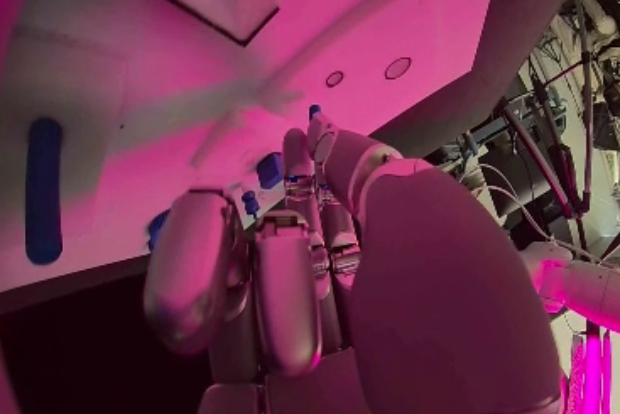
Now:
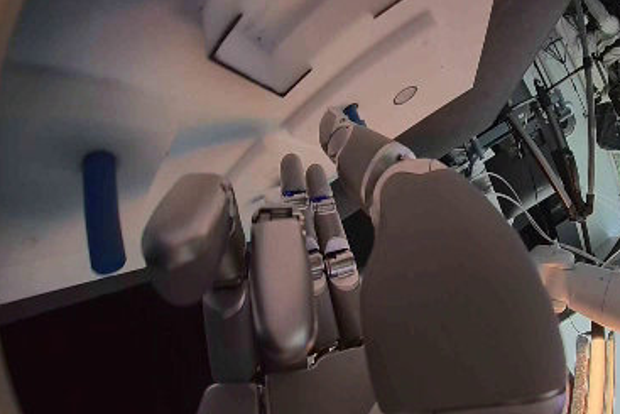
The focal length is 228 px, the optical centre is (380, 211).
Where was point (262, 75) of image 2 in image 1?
[217, 12]
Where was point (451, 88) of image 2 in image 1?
[449, 69]
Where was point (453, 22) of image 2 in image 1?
out of view
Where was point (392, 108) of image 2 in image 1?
[383, 83]
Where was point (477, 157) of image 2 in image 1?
[470, 154]
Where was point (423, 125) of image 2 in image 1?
[416, 111]
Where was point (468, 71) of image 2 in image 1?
[467, 50]
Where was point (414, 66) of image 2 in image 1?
[409, 32]
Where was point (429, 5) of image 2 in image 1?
out of view
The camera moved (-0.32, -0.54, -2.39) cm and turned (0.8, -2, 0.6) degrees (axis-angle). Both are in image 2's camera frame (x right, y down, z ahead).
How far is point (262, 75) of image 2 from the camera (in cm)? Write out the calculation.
Same point in image 1: (217, 12)
Lens distortion: too large to triangulate
Depth ≈ 7.5 cm
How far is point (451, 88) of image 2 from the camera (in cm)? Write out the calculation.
Same point in image 1: (449, 69)
Lens distortion: too large to triangulate
Depth ≈ 23.6 cm
